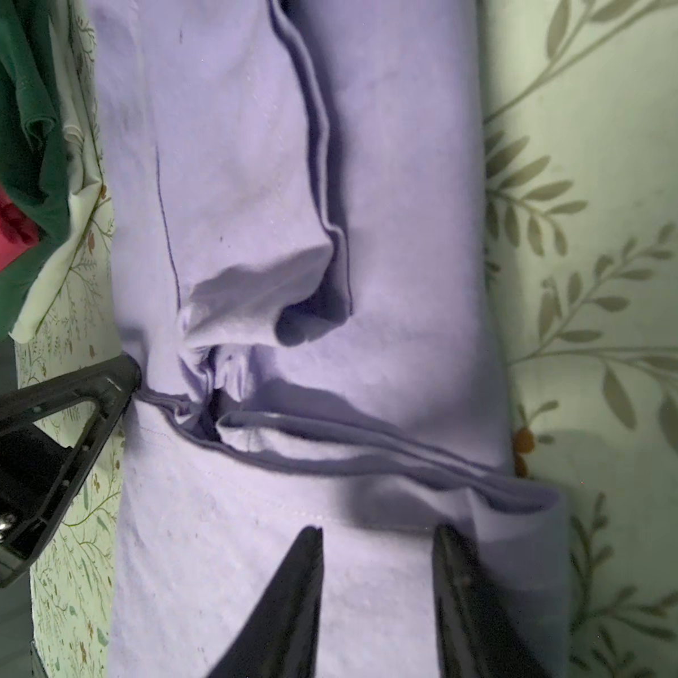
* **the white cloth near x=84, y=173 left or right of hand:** left
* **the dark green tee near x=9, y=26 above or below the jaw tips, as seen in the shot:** above
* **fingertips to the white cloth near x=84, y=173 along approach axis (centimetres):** 20.1
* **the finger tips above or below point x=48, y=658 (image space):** above
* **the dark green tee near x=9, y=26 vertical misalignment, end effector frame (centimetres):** up by 13.7
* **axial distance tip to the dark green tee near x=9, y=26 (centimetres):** 21.6
